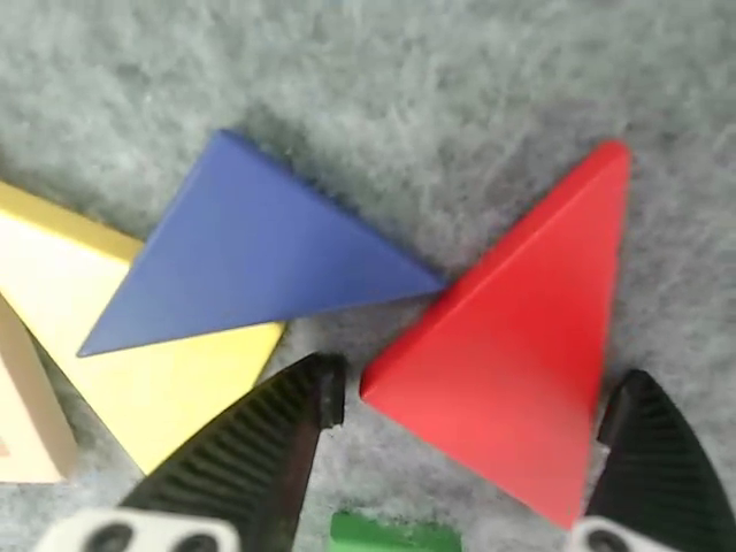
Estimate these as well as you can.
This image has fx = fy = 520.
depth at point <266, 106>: 0.091 metres.
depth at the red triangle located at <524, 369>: 0.112 metres.
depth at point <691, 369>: 0.118 metres.
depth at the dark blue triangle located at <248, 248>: 0.097 metres.
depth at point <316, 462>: 0.140 metres.
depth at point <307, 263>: 0.098 metres.
